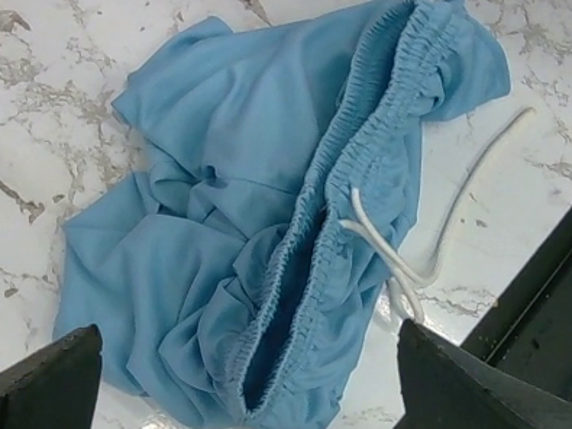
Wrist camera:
the white drawstring forward distance from tips along the tool axis:
15.9 cm.
left/right shift for the white drawstring:
10.3 cm right.
